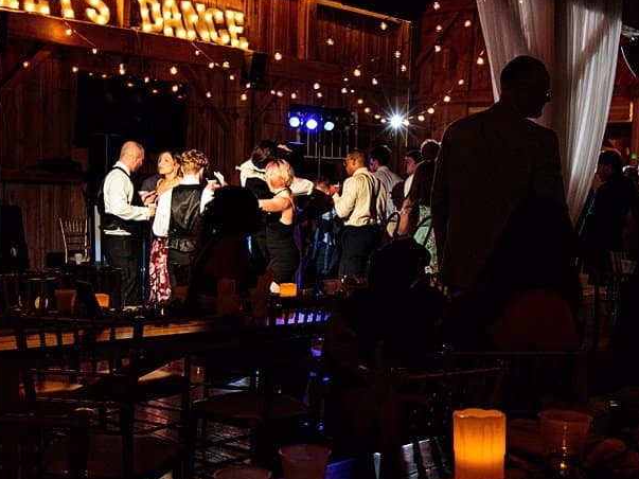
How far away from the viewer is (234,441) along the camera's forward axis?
451cm

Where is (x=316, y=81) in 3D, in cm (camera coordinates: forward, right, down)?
(1238, -3, -216)

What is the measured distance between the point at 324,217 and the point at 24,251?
10.3 feet

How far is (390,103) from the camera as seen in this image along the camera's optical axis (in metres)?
13.8

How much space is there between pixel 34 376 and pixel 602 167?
4.94 metres

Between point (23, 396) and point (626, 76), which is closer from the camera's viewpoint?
point (23, 396)

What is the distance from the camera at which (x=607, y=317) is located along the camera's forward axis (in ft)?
28.1

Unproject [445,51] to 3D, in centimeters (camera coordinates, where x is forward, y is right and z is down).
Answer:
(1399, 198, -294)

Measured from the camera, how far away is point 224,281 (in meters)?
4.41

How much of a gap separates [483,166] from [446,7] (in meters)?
10.6

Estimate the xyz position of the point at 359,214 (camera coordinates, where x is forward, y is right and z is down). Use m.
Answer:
(8.79, 0.40, -0.24)

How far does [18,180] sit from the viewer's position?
10026 millimetres

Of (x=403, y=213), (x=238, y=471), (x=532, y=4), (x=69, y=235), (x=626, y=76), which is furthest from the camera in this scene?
(x=626, y=76)

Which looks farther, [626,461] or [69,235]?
[69,235]

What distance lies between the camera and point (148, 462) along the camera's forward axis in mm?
2950

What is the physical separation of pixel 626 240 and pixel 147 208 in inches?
191

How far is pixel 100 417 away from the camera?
4247 millimetres

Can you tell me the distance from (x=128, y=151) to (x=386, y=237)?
9.99ft

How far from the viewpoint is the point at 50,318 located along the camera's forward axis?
360cm

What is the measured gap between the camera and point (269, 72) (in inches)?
464

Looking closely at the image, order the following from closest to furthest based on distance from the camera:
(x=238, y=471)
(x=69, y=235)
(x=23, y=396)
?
(x=238, y=471)
(x=23, y=396)
(x=69, y=235)

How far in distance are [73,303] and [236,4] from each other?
28.3 feet

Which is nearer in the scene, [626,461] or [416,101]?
[626,461]
